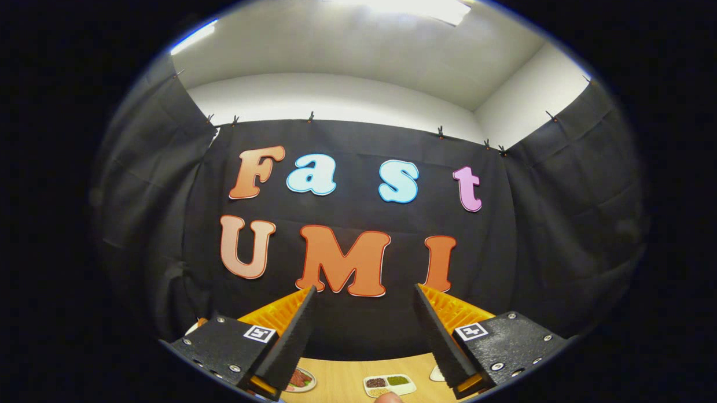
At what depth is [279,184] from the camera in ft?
2.590

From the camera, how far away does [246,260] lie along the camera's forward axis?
65.6 cm

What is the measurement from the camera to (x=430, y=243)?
0.759 meters

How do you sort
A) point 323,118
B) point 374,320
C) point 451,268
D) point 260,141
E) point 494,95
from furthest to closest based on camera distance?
1. point 494,95
2. point 323,118
3. point 260,141
4. point 451,268
5. point 374,320

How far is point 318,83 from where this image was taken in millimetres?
1465

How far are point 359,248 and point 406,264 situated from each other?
0.210 metres

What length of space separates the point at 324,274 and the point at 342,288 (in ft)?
0.302

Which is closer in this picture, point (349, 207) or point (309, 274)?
point (309, 274)

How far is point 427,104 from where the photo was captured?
61.07 inches

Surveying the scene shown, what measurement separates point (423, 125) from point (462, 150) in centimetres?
61.4

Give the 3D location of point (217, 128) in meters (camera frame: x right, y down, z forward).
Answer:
(-0.922, -0.555, 0.892)

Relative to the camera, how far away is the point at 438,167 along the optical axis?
0.886m

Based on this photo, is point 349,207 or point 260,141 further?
point 260,141

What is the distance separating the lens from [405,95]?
1.559 metres

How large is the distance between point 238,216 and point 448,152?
3.641 ft

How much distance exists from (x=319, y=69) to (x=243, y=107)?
0.919 meters

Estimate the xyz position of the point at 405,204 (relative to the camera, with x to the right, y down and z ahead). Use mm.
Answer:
(202, 16, 803)

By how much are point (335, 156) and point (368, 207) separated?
1.041ft

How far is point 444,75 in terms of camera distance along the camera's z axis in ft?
4.399

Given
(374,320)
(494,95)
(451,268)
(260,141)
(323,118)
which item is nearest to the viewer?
(374,320)

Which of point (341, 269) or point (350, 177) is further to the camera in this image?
point (350, 177)

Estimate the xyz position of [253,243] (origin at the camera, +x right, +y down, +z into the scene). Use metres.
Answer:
(-0.440, 0.193, 0.685)

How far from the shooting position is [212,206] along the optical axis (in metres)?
0.713
